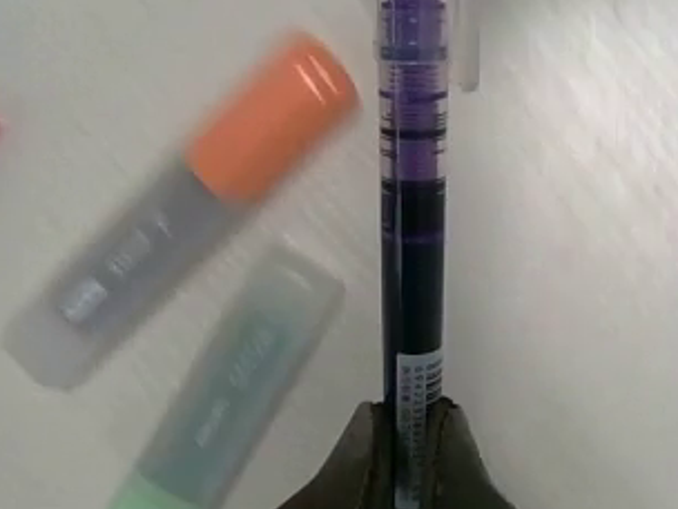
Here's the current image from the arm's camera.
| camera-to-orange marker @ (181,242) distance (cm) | 24 |
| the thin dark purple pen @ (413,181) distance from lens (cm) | 12 |
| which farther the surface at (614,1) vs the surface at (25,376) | surface at (25,376) |
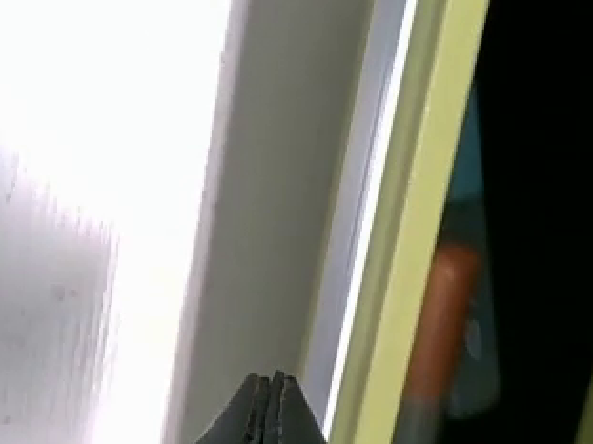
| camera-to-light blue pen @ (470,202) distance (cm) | 23 |
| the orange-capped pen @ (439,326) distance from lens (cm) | 23 |
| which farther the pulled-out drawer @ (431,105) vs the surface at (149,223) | surface at (149,223) |
